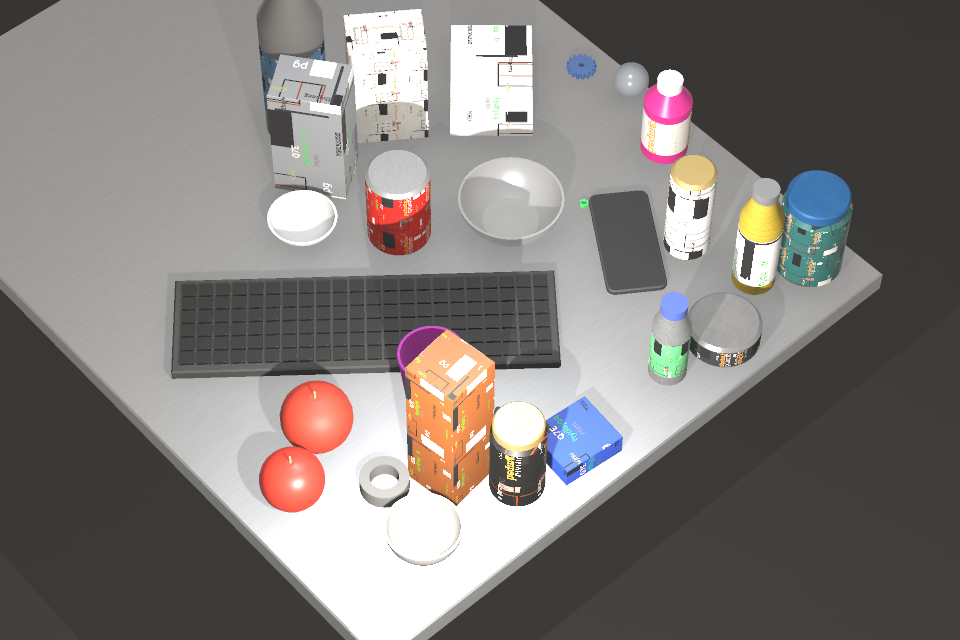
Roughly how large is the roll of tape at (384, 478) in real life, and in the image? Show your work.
Real span ≈ 5.8 cm
Opposite edges: (384, 456), (384, 507)
Apparent span = 507 − 456 = 51 px
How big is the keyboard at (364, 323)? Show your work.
Real span ≈ 43.3 cm
Opposite edges: (173, 329), (557, 318)
Apparent span = √((557 − 173)² + (329 − 318)²) = 384 px
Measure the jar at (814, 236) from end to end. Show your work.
Real span ≈ 13.8 cm
Opposite edges: (811, 286), (820, 170)
Apparent span = √((820 − 811)² + (286 − 170)²) = 116 px
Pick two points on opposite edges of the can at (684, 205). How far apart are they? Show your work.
Real span ≈ 5.2 cm
Opposite edges: (667, 204), (713, 209)
Apparent span = √((713 − 667)² + (209 − 204)²) = 46 px
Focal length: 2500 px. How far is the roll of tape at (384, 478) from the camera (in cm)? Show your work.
Depth = focal length × real span / apparent span = 2500 × 5.8 / 51 = 284.3 cm
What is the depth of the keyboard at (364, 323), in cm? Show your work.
Depth = focal length × real span / apparent span = 2500 × 43.3 / 384 = 281.9 cm
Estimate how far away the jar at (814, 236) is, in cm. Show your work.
Depth = focal length × real span / apparent span = 2500 × 13.8 / 116 = 297.4 cm
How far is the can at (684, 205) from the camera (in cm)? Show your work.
Depth = focal length × real span / apparent span = 2500 × 5.2 / 46 = 282.6 cm
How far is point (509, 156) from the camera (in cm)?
298.3
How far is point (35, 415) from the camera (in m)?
3.836
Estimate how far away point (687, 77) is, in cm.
426.0
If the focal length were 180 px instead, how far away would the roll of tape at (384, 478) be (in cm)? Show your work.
Depth = focal length × real span / apparent span = 180 × 5.8 / 51 = 20.5 cm
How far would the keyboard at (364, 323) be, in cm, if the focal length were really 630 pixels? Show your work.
Depth = focal length × real span / apparent span = 630 × 43.3 / 384 = 71.0 cm
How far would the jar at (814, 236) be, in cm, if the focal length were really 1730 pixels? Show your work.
Depth = focal length × real span / apparent span = 1730 × 13.8 / 116 = 205.8 cm
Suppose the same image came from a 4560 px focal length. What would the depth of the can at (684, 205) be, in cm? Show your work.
Depth = focal length × real span / apparent span = 4560 × 5.2 / 46 = 515.5 cm
